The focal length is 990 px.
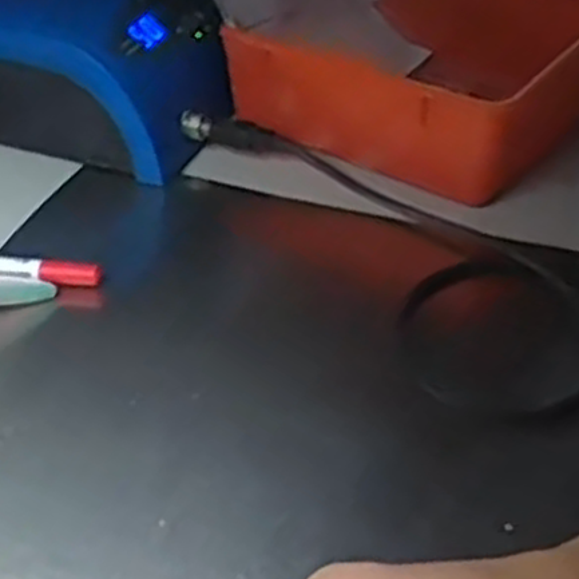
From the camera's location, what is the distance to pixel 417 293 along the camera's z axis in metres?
0.443

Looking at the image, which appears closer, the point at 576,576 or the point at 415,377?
the point at 576,576

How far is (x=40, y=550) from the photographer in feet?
1.118

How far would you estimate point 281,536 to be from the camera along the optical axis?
344 millimetres

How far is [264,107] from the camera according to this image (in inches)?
21.61

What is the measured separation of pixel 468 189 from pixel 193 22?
18.1 centimetres

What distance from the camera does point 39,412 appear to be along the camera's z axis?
395mm

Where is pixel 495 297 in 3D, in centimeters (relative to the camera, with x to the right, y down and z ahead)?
(8.9, 0.3, 44.3)

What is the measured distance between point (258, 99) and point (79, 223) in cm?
12.6

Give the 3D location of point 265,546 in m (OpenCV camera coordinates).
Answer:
(-0.009, 0.087, 0.341)

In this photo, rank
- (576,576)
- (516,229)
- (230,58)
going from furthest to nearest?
(230,58)
(516,229)
(576,576)

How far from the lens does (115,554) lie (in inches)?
13.34

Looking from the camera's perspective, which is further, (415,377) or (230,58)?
(230,58)

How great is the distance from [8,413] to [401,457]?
15.6 centimetres

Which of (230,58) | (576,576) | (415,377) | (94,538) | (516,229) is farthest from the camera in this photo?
(230,58)

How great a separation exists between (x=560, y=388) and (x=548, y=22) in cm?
26.2

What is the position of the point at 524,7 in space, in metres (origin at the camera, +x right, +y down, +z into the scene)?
(0.134, -0.162, 0.582)

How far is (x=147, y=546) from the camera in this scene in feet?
1.122

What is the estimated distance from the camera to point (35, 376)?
1.345 ft

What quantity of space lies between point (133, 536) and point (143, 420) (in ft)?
0.184

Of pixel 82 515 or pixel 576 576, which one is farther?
pixel 82 515

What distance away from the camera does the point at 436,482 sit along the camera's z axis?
0.368 metres

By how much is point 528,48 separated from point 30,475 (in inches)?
15.42
